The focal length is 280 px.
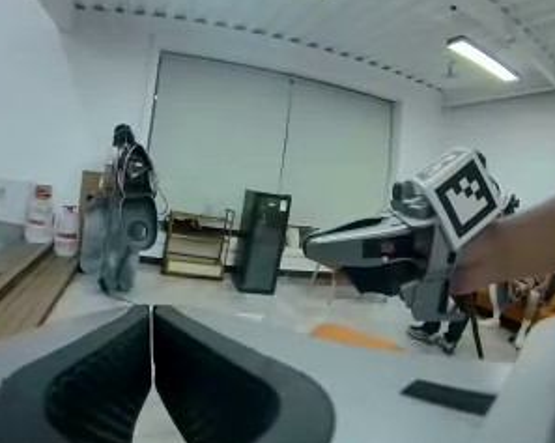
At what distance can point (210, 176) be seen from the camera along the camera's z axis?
10.878ft

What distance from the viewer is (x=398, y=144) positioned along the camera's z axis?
442.7cm

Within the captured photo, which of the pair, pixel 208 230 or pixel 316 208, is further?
pixel 316 208

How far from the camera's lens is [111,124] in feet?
8.55

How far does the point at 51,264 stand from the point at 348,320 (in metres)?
2.88

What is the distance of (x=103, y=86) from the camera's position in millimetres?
2481

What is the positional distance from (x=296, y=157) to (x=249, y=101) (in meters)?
0.95

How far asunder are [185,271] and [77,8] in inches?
131.68

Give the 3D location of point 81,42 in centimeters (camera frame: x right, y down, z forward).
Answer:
(-207.6, -206.9, 224.2)

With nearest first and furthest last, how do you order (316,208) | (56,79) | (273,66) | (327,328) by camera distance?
(327,328) → (56,79) → (273,66) → (316,208)

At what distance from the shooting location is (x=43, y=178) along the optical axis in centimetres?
234.8

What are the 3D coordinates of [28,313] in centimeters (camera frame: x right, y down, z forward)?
(-149.2, 68.3, 132.0)

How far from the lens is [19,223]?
2208 mm

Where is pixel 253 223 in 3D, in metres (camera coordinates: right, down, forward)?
(-0.241, 0.022, 2.961)

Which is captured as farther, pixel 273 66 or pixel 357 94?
pixel 357 94

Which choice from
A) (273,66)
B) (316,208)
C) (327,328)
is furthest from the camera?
(316,208)

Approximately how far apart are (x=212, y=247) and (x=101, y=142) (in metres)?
1.79

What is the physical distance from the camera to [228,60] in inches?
122.94

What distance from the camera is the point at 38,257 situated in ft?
6.27

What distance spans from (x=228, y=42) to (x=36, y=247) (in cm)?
321.1

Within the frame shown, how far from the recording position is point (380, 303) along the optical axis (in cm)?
356.4

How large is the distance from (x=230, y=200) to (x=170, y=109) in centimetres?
134.0
